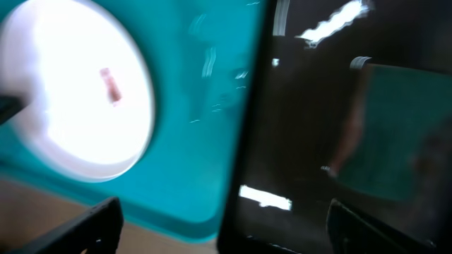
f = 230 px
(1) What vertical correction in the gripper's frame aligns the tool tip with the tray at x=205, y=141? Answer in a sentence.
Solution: In the gripper's frame, the vertical correction needed to align with the tray at x=205, y=141 is 0.036 meters down.
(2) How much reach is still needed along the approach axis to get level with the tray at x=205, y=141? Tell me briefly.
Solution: 0.127 meters in the pointing direction.
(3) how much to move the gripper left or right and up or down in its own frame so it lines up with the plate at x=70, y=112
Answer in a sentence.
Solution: Go 0.174 meters to the left and 0.022 meters down.
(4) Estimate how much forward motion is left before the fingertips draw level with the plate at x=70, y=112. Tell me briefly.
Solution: Roughly 0.167 meters.
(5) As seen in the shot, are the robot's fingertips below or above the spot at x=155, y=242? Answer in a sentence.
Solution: In the shot, the robot's fingertips are above the spot at x=155, y=242.
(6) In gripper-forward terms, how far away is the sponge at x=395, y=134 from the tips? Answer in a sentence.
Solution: I'd say 0.073 meters.
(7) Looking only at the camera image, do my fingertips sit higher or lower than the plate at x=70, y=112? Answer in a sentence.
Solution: The fingertips are lower in the camera image.
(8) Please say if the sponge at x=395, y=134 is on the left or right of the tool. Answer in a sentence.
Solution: The answer is right.
